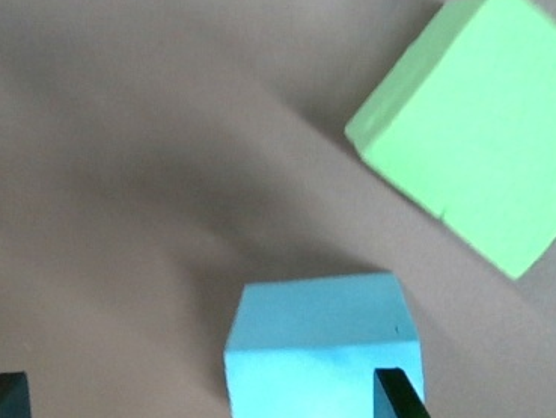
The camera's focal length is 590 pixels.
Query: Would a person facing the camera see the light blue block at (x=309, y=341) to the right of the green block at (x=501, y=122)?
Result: yes
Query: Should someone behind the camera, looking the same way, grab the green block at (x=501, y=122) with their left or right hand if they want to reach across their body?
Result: left
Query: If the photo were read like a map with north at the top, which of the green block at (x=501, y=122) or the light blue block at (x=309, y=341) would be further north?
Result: the green block
